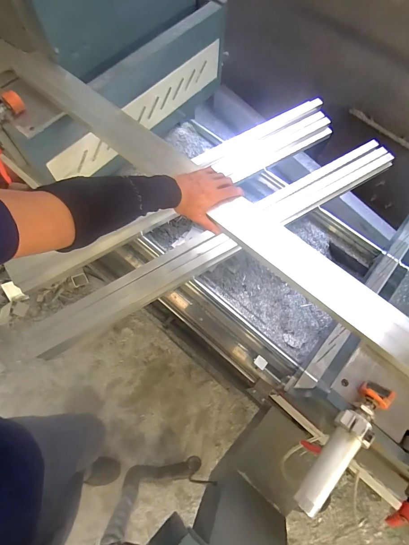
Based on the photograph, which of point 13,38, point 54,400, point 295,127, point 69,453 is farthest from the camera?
point 54,400

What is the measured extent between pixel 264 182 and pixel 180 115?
376mm

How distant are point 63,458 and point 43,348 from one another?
24.5 centimetres

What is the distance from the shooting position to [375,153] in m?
0.987

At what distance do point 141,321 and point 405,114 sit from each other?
1.503 metres

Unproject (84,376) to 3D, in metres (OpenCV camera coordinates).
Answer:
(-0.513, 0.446, 1.275)

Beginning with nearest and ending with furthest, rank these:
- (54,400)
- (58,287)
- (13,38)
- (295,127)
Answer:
(13,38) < (295,127) < (54,400) < (58,287)

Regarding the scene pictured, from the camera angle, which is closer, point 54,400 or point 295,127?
point 295,127

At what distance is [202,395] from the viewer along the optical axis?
50.62 inches

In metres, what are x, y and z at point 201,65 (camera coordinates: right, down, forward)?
(-0.009, -0.652, 0.936)

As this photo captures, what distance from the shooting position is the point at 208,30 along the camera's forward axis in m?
0.871

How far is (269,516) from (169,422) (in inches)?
22.52

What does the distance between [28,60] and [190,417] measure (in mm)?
1283

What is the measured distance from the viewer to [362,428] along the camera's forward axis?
410mm

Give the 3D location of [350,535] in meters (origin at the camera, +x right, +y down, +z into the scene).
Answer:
(0.548, 0.989, 1.119)

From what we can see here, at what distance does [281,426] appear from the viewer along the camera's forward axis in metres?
0.842

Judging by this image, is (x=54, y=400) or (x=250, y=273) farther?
(x=54, y=400)

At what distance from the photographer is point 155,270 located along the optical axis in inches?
30.75

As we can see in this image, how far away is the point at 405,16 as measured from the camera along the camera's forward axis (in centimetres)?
117.1

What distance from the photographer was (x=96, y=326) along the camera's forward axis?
0.740m

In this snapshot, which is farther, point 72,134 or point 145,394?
point 145,394

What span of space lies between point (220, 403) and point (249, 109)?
67.37 inches

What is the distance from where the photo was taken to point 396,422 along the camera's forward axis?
1.551 feet
